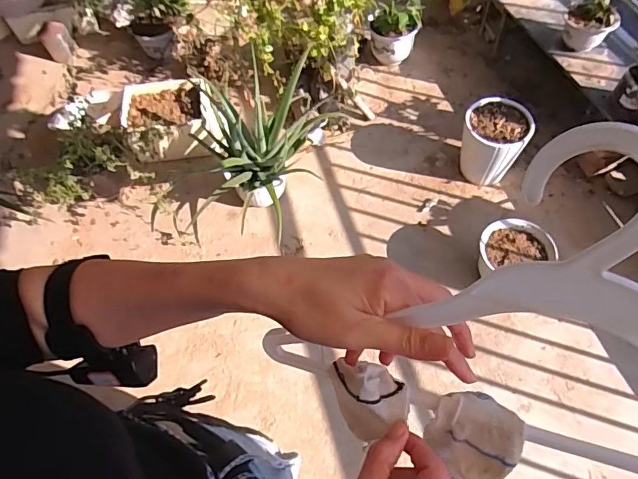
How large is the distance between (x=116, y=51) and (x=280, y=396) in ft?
7.049

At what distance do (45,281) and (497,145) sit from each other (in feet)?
4.998

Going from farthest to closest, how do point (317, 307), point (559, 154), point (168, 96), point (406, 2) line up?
point (406, 2)
point (168, 96)
point (317, 307)
point (559, 154)

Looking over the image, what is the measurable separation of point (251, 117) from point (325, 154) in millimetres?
421

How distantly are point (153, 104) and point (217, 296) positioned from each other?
6.197 ft

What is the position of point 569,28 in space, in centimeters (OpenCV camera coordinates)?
(99.4, -83.5, 175.8)

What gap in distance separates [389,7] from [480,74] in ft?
1.780

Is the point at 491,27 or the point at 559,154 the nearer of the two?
the point at 559,154

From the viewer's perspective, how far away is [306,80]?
208.1 cm

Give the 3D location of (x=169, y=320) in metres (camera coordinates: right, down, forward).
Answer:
(-0.116, 0.063, 0.354)

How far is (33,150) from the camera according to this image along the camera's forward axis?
7.206 feet

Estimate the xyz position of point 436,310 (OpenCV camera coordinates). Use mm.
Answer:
(73, 44, 278)

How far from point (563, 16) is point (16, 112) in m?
2.629

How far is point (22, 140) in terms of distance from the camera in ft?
7.287

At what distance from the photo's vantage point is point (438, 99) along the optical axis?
2085 millimetres

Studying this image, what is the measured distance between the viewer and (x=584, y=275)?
0.229 metres

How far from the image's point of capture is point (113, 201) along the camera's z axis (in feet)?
6.226

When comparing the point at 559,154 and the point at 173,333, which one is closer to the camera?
the point at 559,154

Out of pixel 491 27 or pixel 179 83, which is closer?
pixel 179 83

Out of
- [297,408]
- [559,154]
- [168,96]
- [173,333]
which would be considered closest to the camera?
[559,154]

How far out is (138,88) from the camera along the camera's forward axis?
6.612 ft

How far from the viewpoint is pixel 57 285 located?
0.358m

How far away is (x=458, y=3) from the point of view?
7.638 ft
